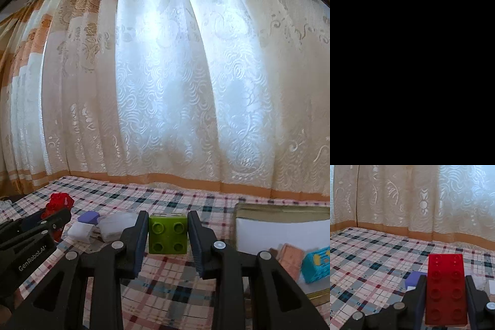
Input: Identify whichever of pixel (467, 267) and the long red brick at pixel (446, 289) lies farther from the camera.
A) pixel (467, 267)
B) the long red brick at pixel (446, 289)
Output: A
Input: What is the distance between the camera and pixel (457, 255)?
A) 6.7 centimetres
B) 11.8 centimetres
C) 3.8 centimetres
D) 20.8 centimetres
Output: B
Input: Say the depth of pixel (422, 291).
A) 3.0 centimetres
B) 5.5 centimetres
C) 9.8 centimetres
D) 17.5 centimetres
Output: C
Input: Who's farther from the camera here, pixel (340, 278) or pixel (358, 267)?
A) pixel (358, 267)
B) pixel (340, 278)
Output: A
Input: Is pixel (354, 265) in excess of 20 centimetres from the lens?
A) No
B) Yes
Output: B
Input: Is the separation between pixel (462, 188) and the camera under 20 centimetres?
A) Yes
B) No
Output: B
